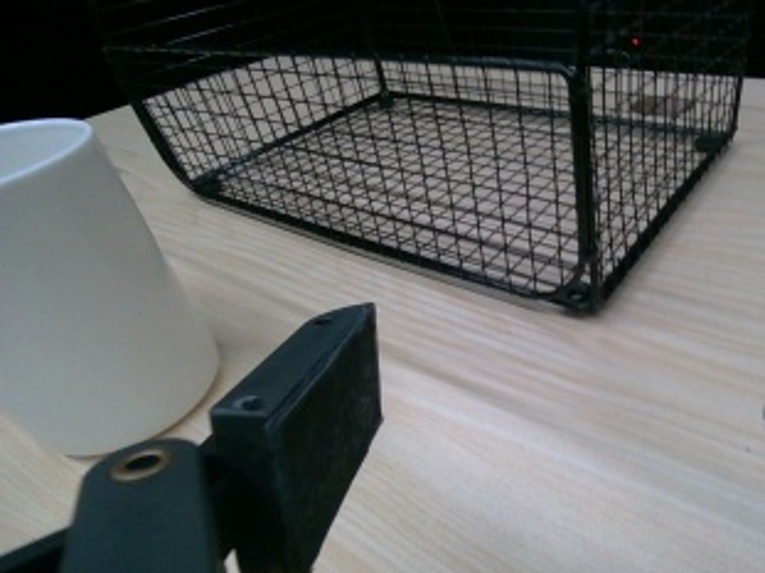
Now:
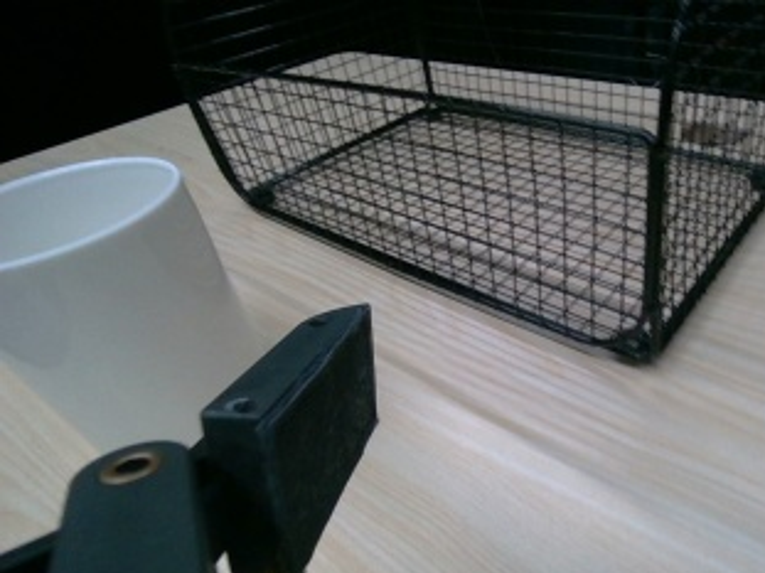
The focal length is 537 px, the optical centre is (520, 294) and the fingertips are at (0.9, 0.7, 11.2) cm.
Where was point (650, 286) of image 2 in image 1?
[584, 234]
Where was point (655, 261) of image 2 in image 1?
[587, 207]
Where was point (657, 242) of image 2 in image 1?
[588, 187]
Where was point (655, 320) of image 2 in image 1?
[595, 272]
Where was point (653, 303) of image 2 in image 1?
[588, 250]
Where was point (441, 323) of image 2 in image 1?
[388, 291]
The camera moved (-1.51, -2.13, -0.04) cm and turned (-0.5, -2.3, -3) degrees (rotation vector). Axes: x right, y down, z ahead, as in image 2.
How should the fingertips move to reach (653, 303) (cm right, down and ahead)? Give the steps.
In image 1: (588, 250)
Lens distortion: small
With the camera's turn undone = (588, 250) rotated by (0.5, 2.3, 3) degrees = (612, 249)
Disparity in y = 249 - 303 = -54 px
Pixels from centre = 249 - 294 = -45 px
Depth = (focal length * move down - pixels from centre * move ahead) / disparity = (537 * (-2.13) - (-45) * (-0.04)) / (-54) = (-1143.81 - 1.8) / (-54) = -1145.61 / (-54) = 21.2 cm
Right of the camera = (x - centre x) * depth / focal length = (653 - 520) * 21.2 / 537 = 5.3 cm
Down from the camera = (y - centre y) * depth / focal length = (303 - 294) * 21.2 / 537 = 0.4 cm
Offset = (right, down, depth) - fingertips = (5.3, 0.4, 21.2) - (0.9, 0.7, 11.2) = (4.4, -0.3, 10.0) cm
Would closing now pinch that exact spot? no
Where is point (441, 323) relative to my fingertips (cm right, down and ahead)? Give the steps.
In image 1: (388, 291)
Lens distortion: small
With the camera's turn undone = (388, 291) rotated by (0.5, 2.3, 3) degrees = (411, 280)
Disparity in y = 280 - 323 = -43 px
Pixels from centre = 280 - 294 = -14 px
Depth = (focal length * move down - pixels from centre * move ahead) / disparity = (537 * (-2.13) - (-14) * (-0.04)) / (-43) = (-1143.81 - 0.56) / (-43) = -1144.37 / (-43) = 26.6 cm
Right of the camera = (x - centre x) * depth / focal length = (441 - 520) * 26.6 / 537 = -3.9 cm
Down from the camera = (y - centre y) * depth / focal length = (323 - 294) * 26.6 / 537 = 1.4 cm
Offset = (right, down, depth) - fingertips = (-3.9, 1.4, 26.6) - (0.9, 0.7, 11.2) = (-4.8, 0.7, 15.4) cm
Would closing now pinch that exact spot? no
